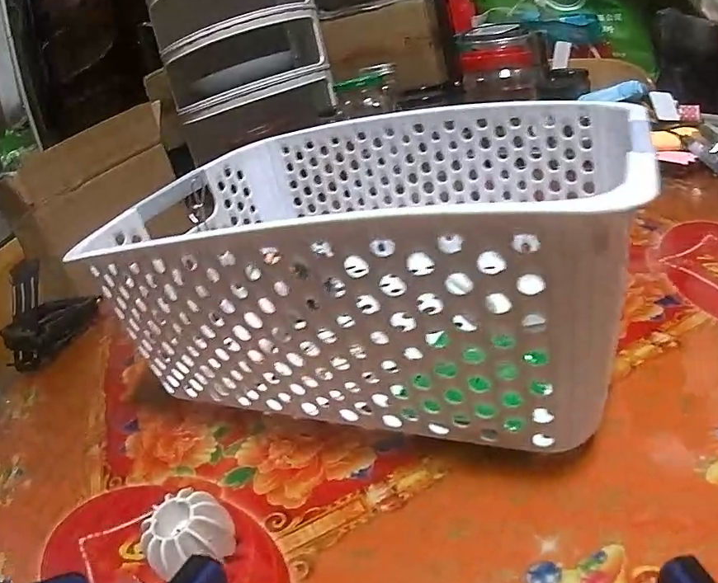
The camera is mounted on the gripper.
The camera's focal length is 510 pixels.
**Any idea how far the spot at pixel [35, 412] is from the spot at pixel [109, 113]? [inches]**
Estimated: 40.7 inches.

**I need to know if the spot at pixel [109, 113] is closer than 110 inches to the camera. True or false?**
True.

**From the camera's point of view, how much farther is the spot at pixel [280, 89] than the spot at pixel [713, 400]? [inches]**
18.1 inches behind.

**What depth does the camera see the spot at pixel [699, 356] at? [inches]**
9.2 inches.

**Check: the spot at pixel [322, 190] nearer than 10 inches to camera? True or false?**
False.

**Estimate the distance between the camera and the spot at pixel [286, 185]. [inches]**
Estimated at 16.5 inches.

